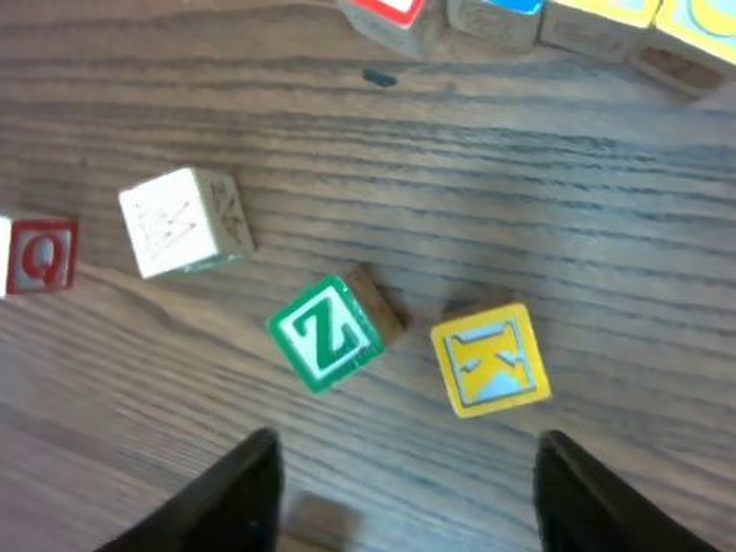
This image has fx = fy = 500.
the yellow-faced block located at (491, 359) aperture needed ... 2.9 centimeters
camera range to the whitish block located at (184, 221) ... 16.4 centimeters
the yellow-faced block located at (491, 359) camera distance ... 14.8 centimeters
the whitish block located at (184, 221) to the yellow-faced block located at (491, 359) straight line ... 10.9 centimeters
